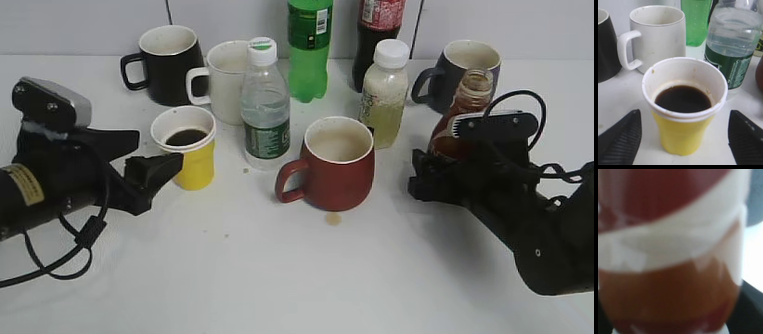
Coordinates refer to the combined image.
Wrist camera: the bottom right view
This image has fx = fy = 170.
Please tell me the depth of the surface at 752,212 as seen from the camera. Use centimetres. Roughly 17.2 centimetres.
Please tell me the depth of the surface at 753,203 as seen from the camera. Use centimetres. It's roughly 16.3 centimetres from the lens.
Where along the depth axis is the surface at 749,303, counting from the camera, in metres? 0.078 metres, roughly.
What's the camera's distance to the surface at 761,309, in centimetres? Roughly 7.2 centimetres from the viewpoint.
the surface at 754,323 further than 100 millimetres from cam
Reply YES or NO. NO
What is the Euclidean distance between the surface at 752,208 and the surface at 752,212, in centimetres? About 0.6 centimetres apart.
